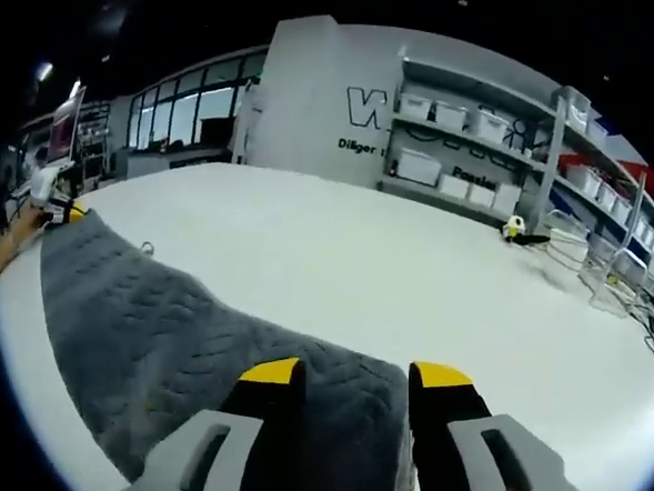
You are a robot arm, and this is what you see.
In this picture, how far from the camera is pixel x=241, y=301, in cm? 21.5 cm or so.
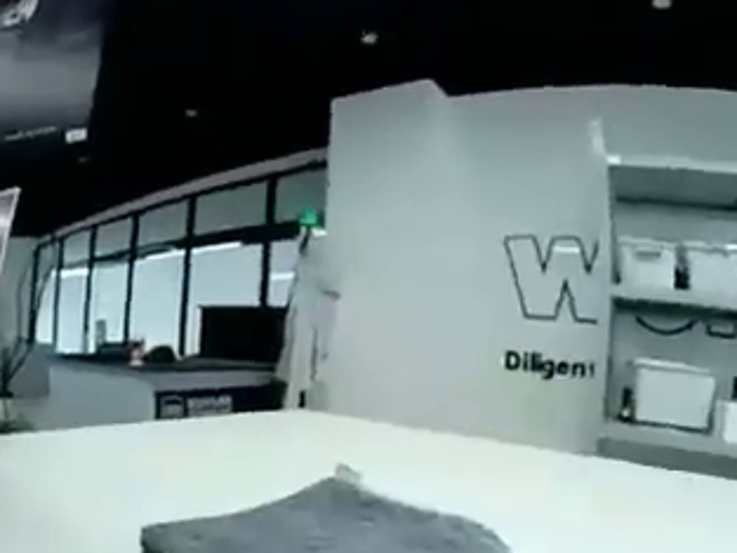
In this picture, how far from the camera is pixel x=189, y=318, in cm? 457.8 cm or so.
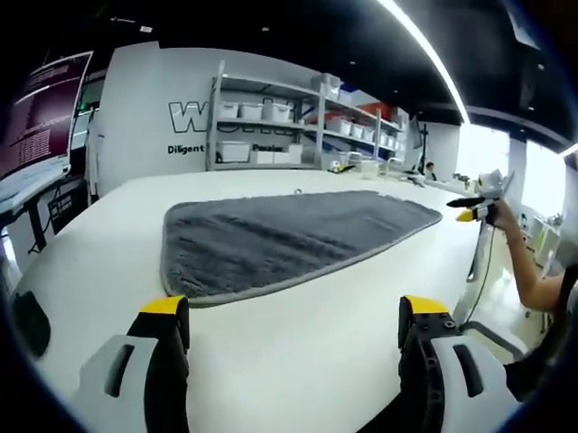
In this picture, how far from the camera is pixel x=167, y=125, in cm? 197.6 cm or so.
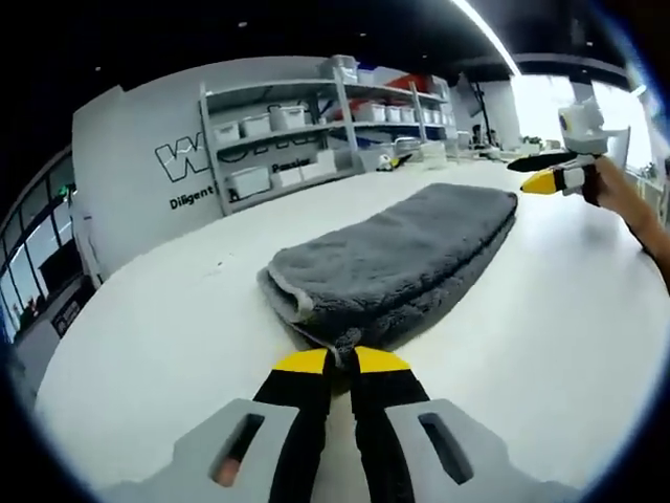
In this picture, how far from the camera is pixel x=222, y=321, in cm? 18.5 cm or so.
